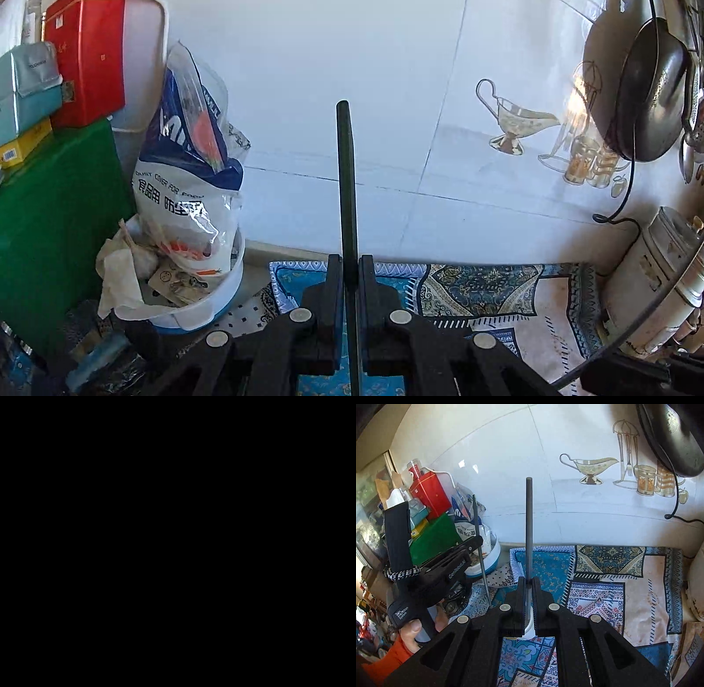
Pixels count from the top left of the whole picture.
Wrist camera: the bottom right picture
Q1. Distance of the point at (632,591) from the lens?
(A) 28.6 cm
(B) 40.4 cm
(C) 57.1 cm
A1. (A) 28.6 cm

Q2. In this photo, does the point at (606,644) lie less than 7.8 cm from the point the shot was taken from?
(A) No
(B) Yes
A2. (B) Yes

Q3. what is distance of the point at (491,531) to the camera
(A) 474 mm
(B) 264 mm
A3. (A) 474 mm

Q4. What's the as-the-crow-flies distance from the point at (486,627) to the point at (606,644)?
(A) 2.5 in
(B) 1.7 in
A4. (A) 2.5 in

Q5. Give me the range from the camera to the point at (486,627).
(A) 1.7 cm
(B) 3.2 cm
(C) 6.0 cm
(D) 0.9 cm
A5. (C) 6.0 cm

